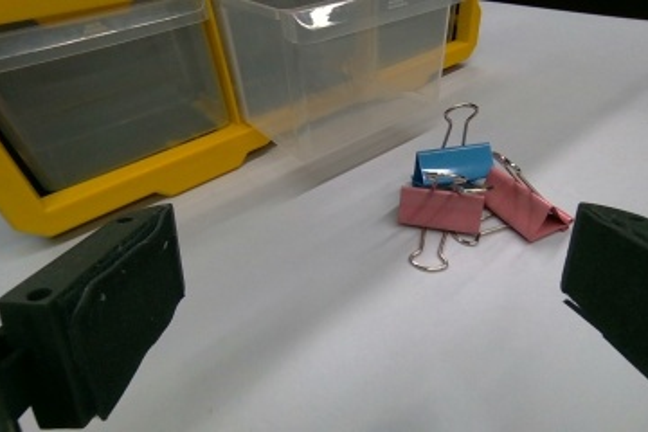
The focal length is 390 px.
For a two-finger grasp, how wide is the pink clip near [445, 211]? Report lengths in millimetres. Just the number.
21

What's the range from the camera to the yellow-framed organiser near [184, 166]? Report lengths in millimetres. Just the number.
242

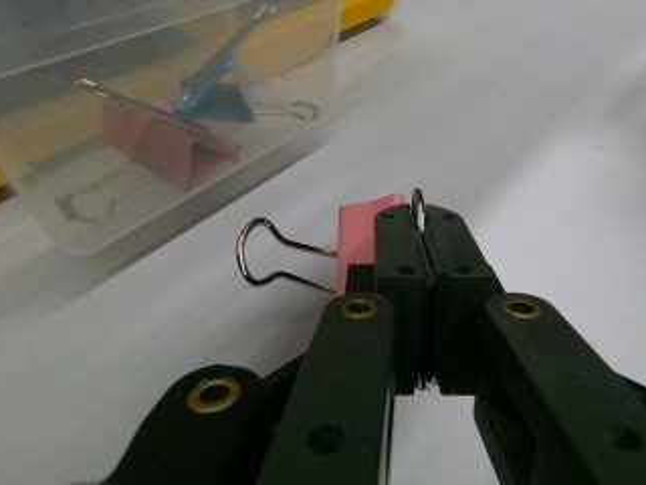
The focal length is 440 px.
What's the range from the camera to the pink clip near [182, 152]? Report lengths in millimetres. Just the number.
141

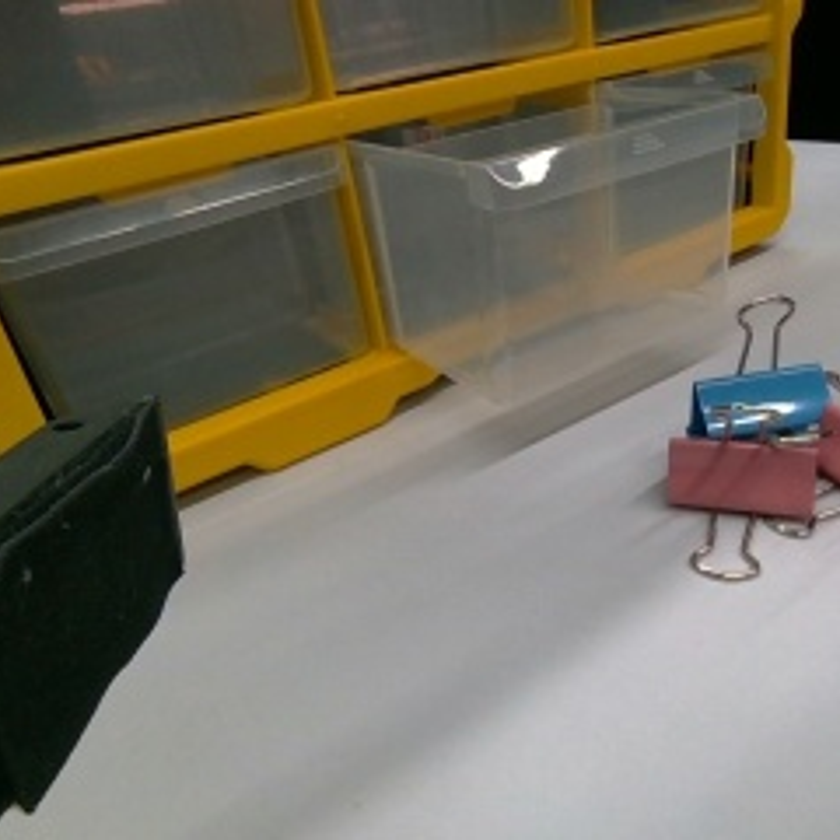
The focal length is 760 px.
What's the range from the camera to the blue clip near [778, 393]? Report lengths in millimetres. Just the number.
239

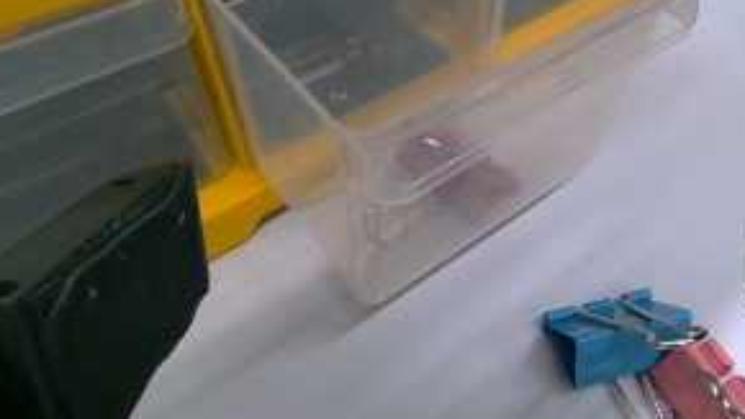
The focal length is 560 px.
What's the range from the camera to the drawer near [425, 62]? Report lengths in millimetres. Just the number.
222

